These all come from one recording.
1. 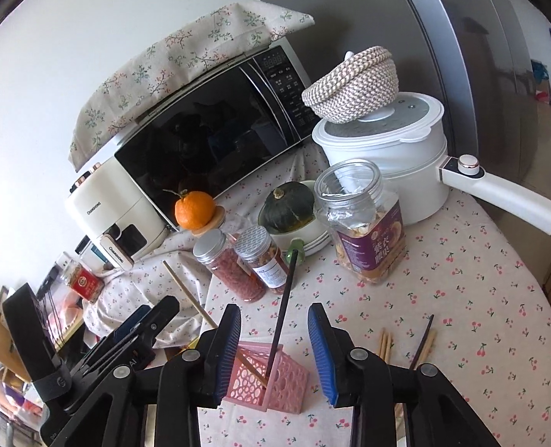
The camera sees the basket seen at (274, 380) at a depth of 20.0 cm.
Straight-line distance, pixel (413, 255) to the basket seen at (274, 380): 27.9 cm.
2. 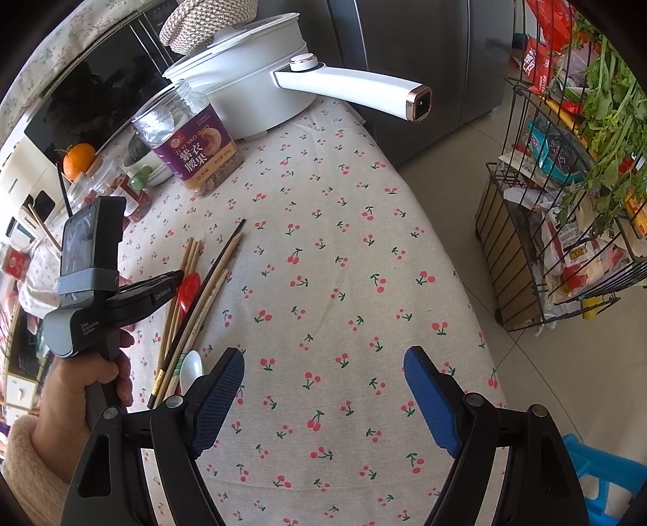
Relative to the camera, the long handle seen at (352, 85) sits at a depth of 19.4 cm.
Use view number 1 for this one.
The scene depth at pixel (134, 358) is 11.4 cm.
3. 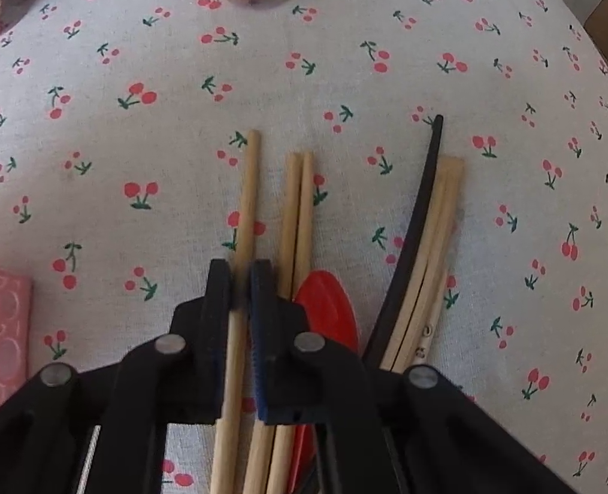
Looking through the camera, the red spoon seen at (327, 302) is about 12.7 cm away.
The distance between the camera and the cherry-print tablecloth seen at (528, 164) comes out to 15.1 cm.
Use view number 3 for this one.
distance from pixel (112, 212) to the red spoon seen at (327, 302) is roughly 8.6 cm
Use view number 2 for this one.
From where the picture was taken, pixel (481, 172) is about 59.2 cm away.
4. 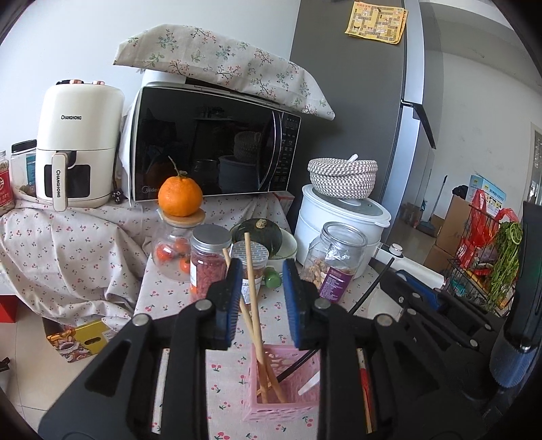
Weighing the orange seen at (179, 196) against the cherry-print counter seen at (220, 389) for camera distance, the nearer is the cherry-print counter.
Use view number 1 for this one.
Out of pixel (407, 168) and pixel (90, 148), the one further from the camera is pixel (90, 148).
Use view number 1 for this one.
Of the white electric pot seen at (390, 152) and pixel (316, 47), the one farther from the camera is pixel (316, 47).
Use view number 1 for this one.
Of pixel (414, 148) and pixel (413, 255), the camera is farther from pixel (413, 255).
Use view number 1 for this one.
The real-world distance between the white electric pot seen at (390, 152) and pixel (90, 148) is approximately 52.7 cm.
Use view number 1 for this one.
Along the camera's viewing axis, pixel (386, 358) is 24.0 cm out.
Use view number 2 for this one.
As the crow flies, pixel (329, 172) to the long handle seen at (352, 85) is 11.2 cm.
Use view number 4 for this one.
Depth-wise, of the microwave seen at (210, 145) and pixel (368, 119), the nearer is the microwave seen at (210, 145).
